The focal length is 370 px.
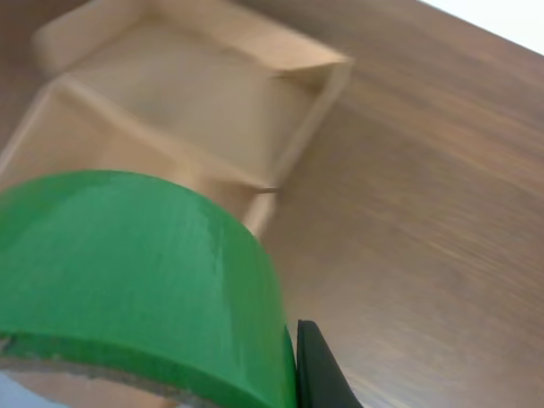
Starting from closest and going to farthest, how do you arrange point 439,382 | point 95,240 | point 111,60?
1. point 95,240
2. point 439,382
3. point 111,60

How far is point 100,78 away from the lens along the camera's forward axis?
0.390m

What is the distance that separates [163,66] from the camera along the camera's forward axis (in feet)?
1.279

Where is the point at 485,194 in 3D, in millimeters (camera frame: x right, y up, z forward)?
(219, 10, 370)

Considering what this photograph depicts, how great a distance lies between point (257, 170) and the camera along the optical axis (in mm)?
377

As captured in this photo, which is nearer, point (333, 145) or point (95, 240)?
point (95, 240)

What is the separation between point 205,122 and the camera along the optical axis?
1.232ft

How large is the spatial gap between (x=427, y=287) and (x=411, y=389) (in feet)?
0.320

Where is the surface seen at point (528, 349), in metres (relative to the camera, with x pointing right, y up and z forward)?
(0.249, -0.141, 0.347)

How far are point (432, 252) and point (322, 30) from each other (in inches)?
10.35

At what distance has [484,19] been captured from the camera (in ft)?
1.275

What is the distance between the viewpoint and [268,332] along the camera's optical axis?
0.248ft

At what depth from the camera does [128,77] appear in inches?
15.25

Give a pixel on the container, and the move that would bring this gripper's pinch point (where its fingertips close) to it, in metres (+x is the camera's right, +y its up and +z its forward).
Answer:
(296, 108), offset (0.024, 0.135, 0.292)

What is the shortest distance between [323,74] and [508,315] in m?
0.307

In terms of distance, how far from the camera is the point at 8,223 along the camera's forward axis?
70 millimetres

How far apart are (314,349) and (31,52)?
46.7cm

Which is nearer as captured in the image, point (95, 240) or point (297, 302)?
point (95, 240)

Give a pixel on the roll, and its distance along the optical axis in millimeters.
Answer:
(103, 282), 61 millimeters
